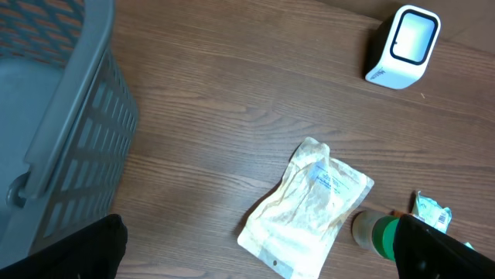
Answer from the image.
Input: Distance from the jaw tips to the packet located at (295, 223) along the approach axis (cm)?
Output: ~24.1 centimeters
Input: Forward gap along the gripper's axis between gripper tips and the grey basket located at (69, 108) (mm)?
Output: ~79 millimeters
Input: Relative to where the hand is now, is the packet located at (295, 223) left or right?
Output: Right
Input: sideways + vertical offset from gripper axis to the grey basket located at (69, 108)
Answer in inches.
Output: Left: 4.4 inches / up: 0.8 inches
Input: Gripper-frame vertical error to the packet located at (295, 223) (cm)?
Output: Down: 23.3 centimeters
